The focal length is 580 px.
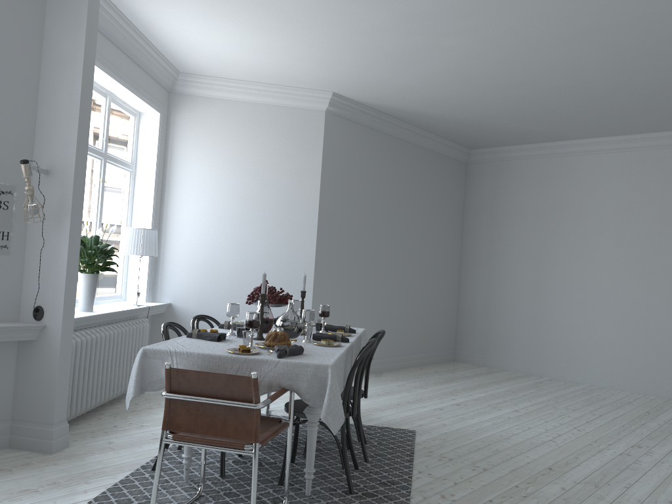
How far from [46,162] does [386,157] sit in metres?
4.66

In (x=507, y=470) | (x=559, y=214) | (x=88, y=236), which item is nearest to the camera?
(x=507, y=470)

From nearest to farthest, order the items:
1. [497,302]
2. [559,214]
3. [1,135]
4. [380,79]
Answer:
[1,135], [380,79], [559,214], [497,302]

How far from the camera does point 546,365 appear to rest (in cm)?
827

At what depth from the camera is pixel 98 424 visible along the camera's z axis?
4533 mm

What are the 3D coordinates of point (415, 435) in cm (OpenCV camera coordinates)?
(65, 152, 481)

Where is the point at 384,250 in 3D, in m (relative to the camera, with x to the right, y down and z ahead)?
(0.65, -0.02, 7.75)

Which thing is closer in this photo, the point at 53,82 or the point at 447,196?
the point at 53,82

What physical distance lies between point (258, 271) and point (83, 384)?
8.24 ft

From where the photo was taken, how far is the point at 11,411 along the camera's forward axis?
388 centimetres

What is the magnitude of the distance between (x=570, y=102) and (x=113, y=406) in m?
5.62

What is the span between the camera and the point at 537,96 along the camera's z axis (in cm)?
633

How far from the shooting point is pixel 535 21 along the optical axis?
450cm

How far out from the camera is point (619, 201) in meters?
7.79

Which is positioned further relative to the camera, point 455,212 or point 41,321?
point 455,212

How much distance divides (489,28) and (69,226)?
3512mm

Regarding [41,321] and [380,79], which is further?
[380,79]

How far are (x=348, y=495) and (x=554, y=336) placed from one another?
18.6 feet

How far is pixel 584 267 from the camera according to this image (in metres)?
8.04

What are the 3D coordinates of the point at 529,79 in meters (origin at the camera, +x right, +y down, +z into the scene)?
(1.94, -1.72, 5.81)

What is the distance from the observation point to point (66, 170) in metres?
3.88

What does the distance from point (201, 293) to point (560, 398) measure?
14.2ft

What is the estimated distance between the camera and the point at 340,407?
296 centimetres
